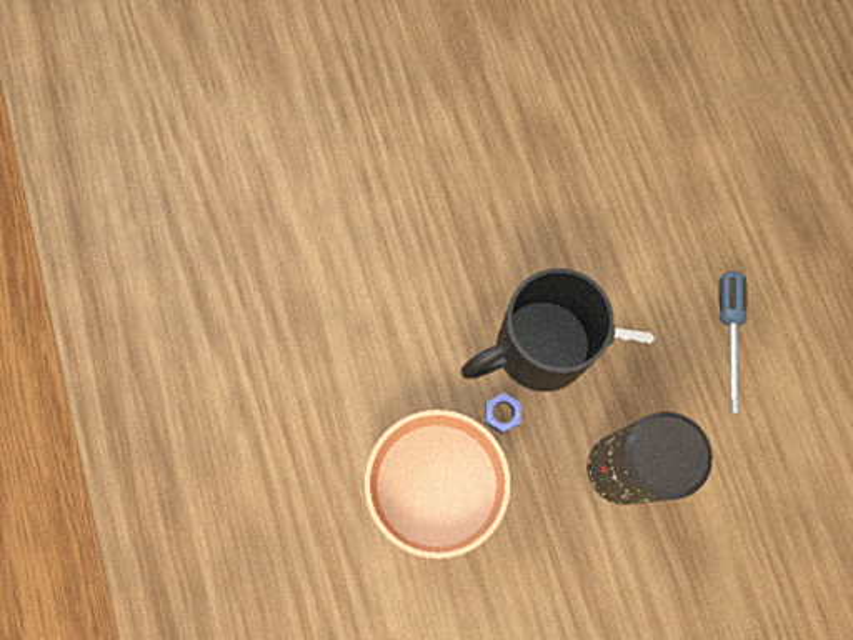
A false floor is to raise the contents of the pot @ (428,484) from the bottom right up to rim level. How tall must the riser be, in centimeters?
3.7
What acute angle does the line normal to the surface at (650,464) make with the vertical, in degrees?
0
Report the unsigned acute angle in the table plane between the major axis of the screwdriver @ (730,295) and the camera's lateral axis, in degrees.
86
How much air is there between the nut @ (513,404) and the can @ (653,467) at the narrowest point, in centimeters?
5.7
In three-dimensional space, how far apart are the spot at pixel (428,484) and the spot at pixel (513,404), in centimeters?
8.7
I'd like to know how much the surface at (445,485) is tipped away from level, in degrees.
0
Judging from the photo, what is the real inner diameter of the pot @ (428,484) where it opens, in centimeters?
9.5
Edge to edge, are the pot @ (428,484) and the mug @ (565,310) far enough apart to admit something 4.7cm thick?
no
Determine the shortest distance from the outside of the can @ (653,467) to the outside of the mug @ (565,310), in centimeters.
4.7
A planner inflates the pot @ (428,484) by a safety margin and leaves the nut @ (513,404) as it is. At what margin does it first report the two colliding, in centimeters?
1.1
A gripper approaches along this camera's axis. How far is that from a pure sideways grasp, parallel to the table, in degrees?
76
